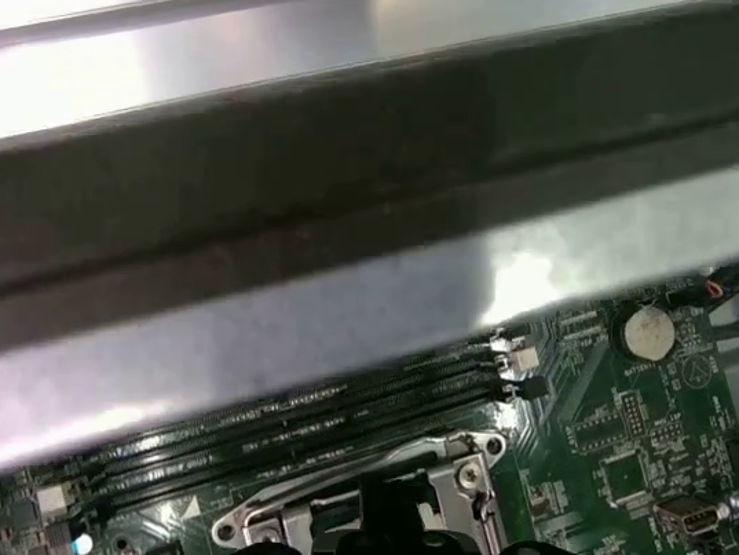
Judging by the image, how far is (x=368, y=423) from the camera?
0.181m

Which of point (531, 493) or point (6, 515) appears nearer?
point (6, 515)

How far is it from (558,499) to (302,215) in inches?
7.50

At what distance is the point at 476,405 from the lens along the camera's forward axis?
188 mm

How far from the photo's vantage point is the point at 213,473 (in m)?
0.172

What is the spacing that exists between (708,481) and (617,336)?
0.215 ft

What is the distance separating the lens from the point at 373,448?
18.1 cm

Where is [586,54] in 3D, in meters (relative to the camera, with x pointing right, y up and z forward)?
(0.015, 0.015, 0.039)

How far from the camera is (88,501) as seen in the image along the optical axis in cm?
15.8

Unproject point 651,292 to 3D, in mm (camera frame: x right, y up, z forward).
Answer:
(104, -6, 203)

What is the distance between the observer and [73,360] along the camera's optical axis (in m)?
0.032

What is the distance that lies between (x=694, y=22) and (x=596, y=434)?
18.3cm

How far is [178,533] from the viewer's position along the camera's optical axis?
16.9 cm

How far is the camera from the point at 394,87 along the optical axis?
3.6cm

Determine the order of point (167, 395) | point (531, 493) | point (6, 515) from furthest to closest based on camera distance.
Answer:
1. point (531, 493)
2. point (6, 515)
3. point (167, 395)

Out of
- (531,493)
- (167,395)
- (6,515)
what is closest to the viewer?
(167,395)

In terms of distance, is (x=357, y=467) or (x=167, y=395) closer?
(x=167, y=395)

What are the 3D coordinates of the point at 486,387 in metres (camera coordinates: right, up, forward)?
(0.040, -0.038, 0.188)

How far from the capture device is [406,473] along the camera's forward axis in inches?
7.02

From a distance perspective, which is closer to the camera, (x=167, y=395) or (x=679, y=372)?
(x=167, y=395)

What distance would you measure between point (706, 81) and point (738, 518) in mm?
223

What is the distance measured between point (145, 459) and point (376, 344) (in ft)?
0.522

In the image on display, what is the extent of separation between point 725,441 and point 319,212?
0.228 meters
